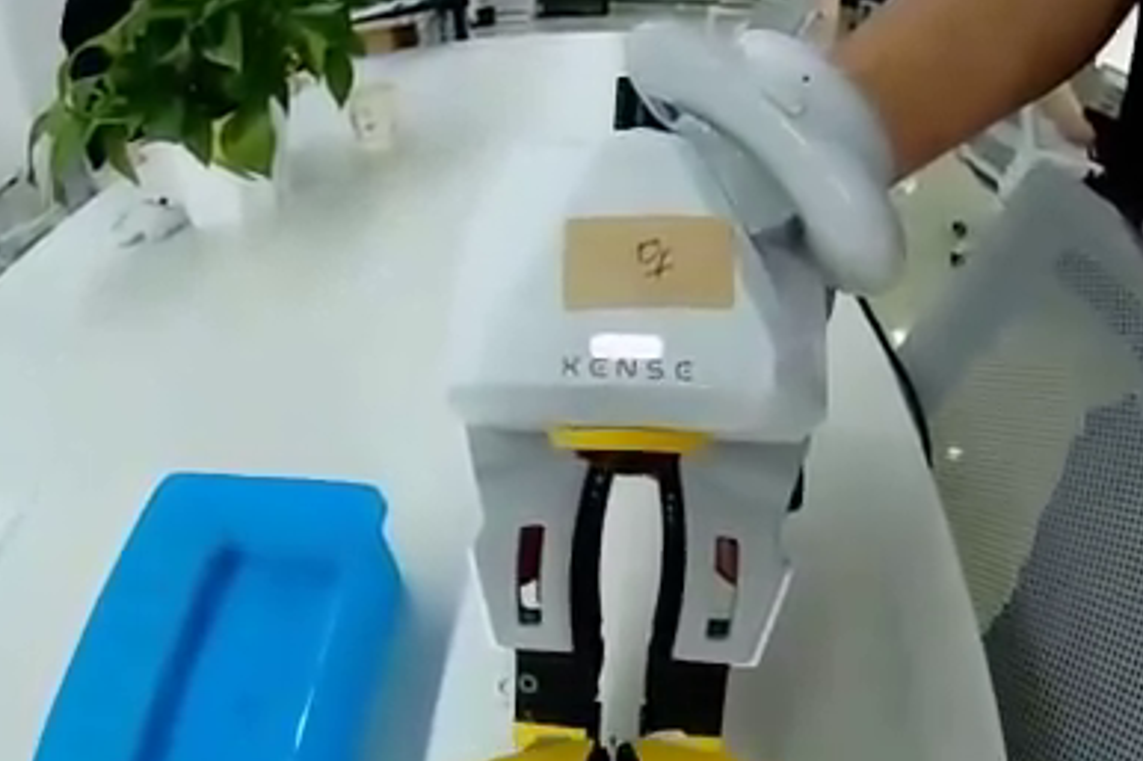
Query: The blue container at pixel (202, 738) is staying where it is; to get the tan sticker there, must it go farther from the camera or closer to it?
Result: Farther
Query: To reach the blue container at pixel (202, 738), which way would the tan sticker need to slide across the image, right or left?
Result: Left
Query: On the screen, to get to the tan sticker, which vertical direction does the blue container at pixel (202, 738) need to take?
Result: Up
